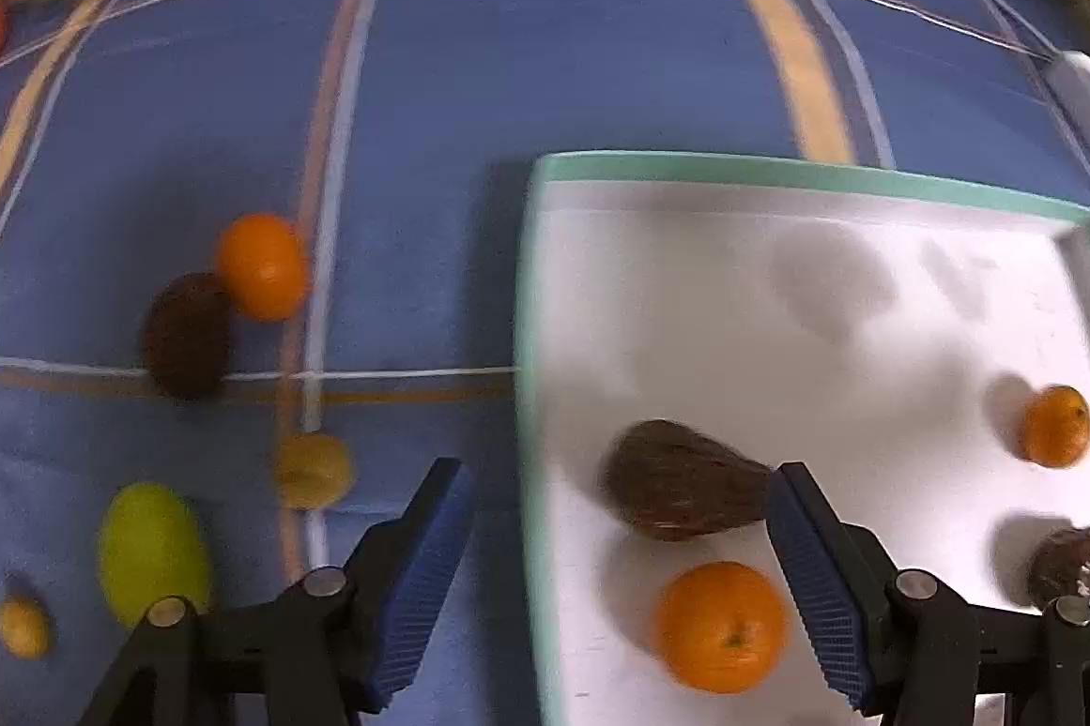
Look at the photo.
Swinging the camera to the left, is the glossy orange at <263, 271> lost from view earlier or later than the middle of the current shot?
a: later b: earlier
a: later
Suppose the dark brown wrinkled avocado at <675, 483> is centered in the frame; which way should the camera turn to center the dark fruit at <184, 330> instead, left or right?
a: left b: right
a: left
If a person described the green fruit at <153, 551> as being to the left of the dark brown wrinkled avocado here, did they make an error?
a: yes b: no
b: no
